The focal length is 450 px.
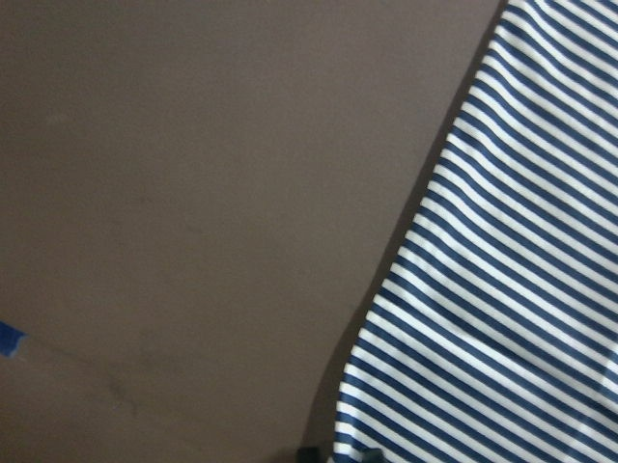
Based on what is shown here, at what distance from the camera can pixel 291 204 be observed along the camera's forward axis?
162 mm

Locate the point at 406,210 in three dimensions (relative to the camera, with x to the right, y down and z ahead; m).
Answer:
(0.035, -0.008, 0.162)

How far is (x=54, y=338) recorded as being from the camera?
158mm

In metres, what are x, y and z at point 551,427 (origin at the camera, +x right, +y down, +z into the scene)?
(0.085, 0.068, 0.157)

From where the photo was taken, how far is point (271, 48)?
164mm

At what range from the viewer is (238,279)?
160 mm

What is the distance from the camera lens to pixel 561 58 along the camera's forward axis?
0.545 ft

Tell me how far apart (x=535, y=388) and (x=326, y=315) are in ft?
0.256

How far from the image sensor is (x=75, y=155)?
16.1 centimetres

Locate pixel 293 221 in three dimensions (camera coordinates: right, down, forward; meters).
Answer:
(-0.006, -0.005, 0.161)

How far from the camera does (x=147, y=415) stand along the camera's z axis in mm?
157

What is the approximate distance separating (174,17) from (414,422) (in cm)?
16.8

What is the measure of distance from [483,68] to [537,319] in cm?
9.3

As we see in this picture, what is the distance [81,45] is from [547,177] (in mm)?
176

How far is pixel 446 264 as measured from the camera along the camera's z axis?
0.160 meters

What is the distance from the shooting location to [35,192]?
6.30 inches

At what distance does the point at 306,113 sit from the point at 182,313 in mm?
85

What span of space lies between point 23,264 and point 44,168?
0.035 m
